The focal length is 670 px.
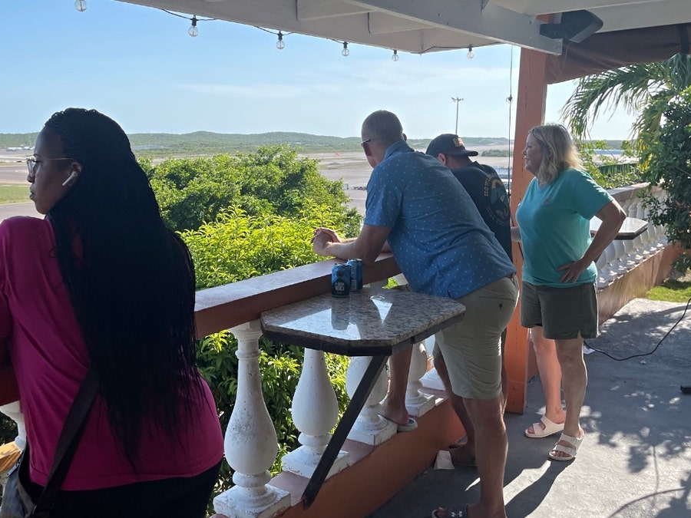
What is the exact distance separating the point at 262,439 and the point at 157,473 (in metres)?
0.95

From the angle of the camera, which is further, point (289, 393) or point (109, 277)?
point (289, 393)

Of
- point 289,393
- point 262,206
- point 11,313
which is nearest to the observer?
point 11,313

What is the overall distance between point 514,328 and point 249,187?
9.60 m

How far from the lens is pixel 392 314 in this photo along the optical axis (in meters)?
2.25

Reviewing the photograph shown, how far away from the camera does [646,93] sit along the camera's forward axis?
1073 centimetres

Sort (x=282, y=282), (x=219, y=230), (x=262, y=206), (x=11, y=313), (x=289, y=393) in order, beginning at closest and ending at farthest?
(x=11, y=313)
(x=282, y=282)
(x=289, y=393)
(x=219, y=230)
(x=262, y=206)

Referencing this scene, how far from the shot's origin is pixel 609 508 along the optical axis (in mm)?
3071

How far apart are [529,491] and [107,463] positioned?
2.42m

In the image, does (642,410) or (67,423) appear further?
(642,410)

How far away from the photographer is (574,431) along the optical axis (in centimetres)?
359

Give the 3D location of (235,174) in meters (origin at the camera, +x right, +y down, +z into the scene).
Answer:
(-2.18, -1.67, 13.22)

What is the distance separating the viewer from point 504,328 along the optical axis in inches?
105

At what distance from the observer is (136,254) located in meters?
1.27

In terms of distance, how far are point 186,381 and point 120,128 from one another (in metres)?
0.54

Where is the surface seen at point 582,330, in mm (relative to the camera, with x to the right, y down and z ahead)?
(1213, 367, 3551)

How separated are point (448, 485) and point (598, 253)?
1.34 m

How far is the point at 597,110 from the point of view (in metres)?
11.0

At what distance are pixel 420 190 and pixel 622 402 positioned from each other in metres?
2.59

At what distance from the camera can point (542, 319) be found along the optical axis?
11.9 ft

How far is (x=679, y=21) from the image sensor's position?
3.98m

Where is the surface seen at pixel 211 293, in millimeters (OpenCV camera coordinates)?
(-443, 114, 2202)

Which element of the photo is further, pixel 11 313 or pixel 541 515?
pixel 541 515
